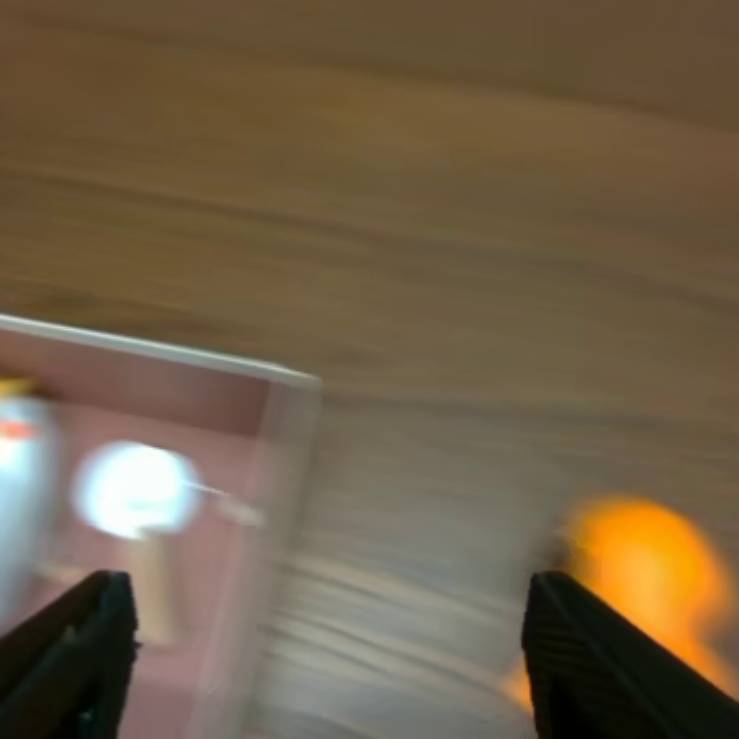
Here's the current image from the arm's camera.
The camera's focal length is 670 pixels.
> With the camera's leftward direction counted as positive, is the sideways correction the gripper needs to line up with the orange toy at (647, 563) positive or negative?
Negative.
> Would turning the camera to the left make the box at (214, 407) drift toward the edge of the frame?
No.
